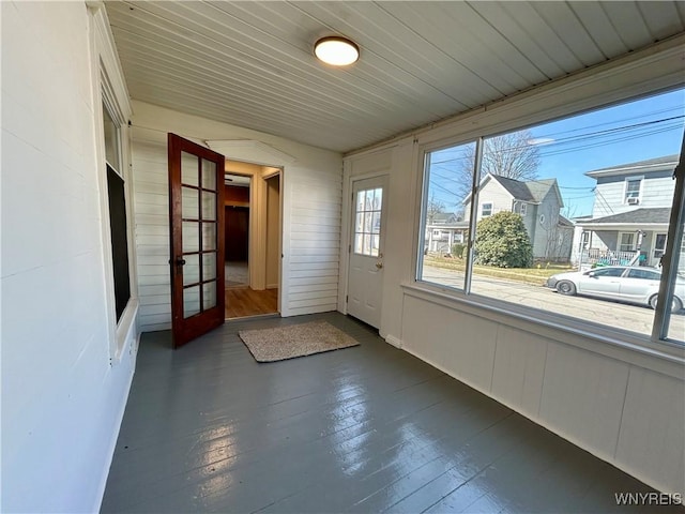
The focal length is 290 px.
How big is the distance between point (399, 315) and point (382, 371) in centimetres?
77

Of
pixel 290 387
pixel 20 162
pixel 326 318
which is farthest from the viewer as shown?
pixel 326 318

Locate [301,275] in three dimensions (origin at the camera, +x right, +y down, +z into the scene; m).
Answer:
(-0.61, 0.28, 4.23)

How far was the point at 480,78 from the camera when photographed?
2070 millimetres

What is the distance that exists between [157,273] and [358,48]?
9.81ft

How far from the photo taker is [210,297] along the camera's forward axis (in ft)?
11.4

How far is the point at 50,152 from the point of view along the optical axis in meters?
0.92

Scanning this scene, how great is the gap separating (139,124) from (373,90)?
2413 mm

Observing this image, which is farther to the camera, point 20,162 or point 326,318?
point 326,318

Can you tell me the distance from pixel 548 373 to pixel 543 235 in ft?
3.24

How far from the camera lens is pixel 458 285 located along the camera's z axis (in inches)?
108

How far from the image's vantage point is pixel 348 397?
2.27 meters

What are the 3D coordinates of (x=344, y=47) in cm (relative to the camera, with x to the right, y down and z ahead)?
(1, -126, 174)

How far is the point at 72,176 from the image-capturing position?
3.67 ft

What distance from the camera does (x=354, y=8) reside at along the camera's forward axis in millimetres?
1476

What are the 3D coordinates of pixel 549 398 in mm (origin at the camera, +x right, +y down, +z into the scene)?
(1453, 995, 2014)

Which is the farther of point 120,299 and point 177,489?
point 120,299

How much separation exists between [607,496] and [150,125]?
4557 mm

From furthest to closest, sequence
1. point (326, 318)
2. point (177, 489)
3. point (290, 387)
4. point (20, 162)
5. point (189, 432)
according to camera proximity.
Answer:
point (326, 318) → point (290, 387) → point (189, 432) → point (177, 489) → point (20, 162)

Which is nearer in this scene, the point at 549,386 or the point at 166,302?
the point at 549,386

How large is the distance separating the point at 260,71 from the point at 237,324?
9.35 feet

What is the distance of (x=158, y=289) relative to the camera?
3.25 metres

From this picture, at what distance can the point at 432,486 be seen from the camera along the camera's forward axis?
152 centimetres
